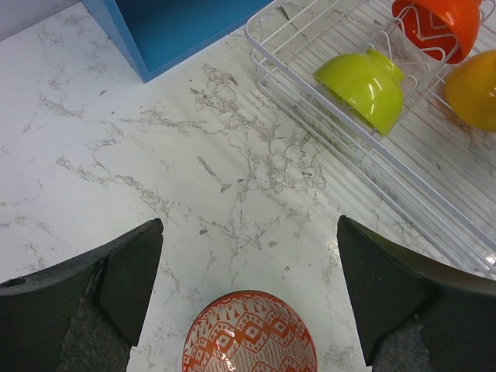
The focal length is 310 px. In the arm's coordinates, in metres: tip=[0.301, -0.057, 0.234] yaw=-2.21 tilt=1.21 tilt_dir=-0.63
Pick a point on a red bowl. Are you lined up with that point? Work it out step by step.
Red bowl: at (249, 331)
Going straight down, the gripper lands at: (255, 264)
Error right in the picture ≈ -0.007 m
Error up in the picture ≈ -0.070 m
Picture right, in the arm's axes = (cos(yaw), sin(yaw)) = (cos(-2.21), sin(-2.21)) = (-0.597, -0.803)
Picture up, in the arm's axes = (-sin(yaw), cos(yaw)) = (0.803, -0.597)
Move = error right · picture right + error up · picture up = -0.007 · (-0.597, -0.803) + (-0.070) · (0.803, -0.597) = (-0.052, 0.047) m
Goal = tip + move = (0.301, -0.057) + (-0.052, 0.047) = (0.249, -0.010) m
Length of the move = √((-0.052)² + 0.047²) = 0.070 m
Lined up (within 0.02 m)? 0.070 ≥ 0.02, so no
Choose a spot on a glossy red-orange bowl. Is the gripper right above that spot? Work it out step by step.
Glossy red-orange bowl: at (457, 15)
Going straight down, the gripper lands at: (255, 264)
Error right in the picture ≈ 0.223 m
Error up in the picture ≈ 0.250 m
Picture right, in the arm's axes = (cos(yaw), sin(yaw)) = (cos(-2.21), sin(-2.21)) = (-0.597, -0.803)
Picture up, in the arm's axes = (-sin(yaw), cos(yaw)) = (0.803, -0.597)
Move = error right · picture right + error up · picture up = 0.223 · (-0.597, -0.803) + 0.250 · (0.803, -0.597) = (0.068, -0.328) m
Goal = tip + move = (0.301, -0.057) + (0.068, -0.328) = (0.369, -0.385) m
Length of the move = √(0.068² + (-0.328)²) = 0.335 m
Lined up (within 0.02 m)? 0.335 ≥ 0.02, so no
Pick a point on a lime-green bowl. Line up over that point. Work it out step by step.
Lime-green bowl: at (364, 80)
Going straight down, the gripper lands at: (255, 264)
Error right in the picture ≈ 0.113 m
Error up in the picture ≈ 0.169 m
Picture right, in the arm's axes = (cos(yaw), sin(yaw)) = (cos(-2.21), sin(-2.21)) = (-0.597, -0.803)
Picture up, in the arm's axes = (-sin(yaw), cos(yaw)) = (0.803, -0.597)
Move = error right · picture right + error up · picture up = 0.113 · (-0.597, -0.803) + 0.169 · (0.803, -0.597) = (0.068, -0.192) m
Goal = tip + move = (0.301, -0.057) + (0.068, -0.192) = (0.369, -0.249) m
Length of the move = √(0.068² + (-0.192)²) = 0.204 m
Lined up to begin with (within 0.02 m)? 0.204 ≥ 0.02, so no
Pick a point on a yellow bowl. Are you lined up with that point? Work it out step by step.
Yellow bowl: at (470, 84)
Going straight down, the gripper lands at: (255, 264)
Error right in the picture ≈ 0.271 m
Error up in the picture ≈ 0.210 m
Picture right, in the arm's axes = (cos(yaw), sin(yaw)) = (cos(-2.21), sin(-2.21)) = (-0.597, -0.803)
Picture up, in the arm's axes = (-sin(yaw), cos(yaw)) = (0.803, -0.597)
Move = error right · picture right + error up · picture up = 0.271 · (-0.597, -0.803) + 0.210 · (0.803, -0.597) = (0.007, -0.343) m
Goal = tip + move = (0.301, -0.057) + (0.007, -0.343) = (0.308, -0.400) m
Length of the move = √(0.007² + (-0.343)²) = 0.343 m
Lined up (within 0.02 m)? 0.343 ≥ 0.02, so no
